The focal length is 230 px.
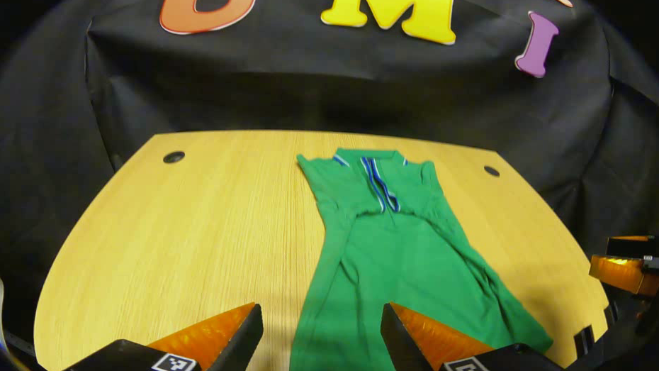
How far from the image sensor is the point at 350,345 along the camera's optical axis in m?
0.161

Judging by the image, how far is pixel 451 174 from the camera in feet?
1.386

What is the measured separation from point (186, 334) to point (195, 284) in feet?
0.476

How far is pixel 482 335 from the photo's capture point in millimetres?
155

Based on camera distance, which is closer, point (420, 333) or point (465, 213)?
point (420, 333)

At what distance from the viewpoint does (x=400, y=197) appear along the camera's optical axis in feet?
1.080

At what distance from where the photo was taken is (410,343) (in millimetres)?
80

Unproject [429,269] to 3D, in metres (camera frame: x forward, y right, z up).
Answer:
(0.235, 0.120, -0.112)

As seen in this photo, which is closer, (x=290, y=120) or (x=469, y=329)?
(x=469, y=329)

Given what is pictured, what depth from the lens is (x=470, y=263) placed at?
0.241 m

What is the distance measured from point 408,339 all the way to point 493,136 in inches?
31.29

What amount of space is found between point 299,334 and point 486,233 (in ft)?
1.021

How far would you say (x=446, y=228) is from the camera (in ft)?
0.947

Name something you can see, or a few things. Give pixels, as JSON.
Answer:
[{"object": "green shirt", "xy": [384, 269]}]

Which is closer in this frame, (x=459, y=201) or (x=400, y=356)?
(x=400, y=356)

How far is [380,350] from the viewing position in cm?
15.5

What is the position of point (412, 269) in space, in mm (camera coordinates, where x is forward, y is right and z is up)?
(236, 97, -110)

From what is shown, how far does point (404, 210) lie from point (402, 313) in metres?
0.215
